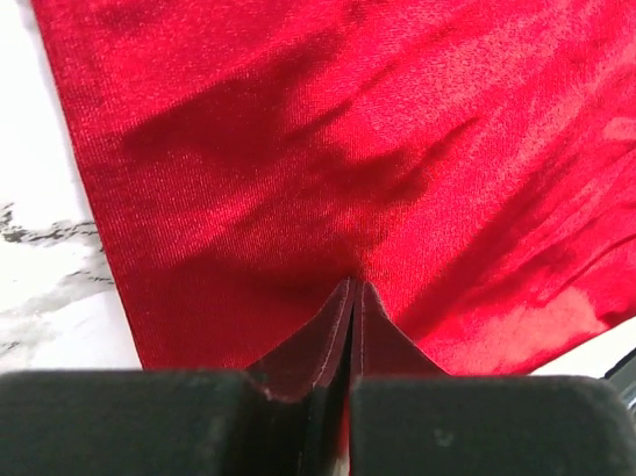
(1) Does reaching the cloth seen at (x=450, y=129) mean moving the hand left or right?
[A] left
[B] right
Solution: B
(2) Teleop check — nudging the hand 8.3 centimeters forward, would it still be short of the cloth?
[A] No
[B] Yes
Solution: A
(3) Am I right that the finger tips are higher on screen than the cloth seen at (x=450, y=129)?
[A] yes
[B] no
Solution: B
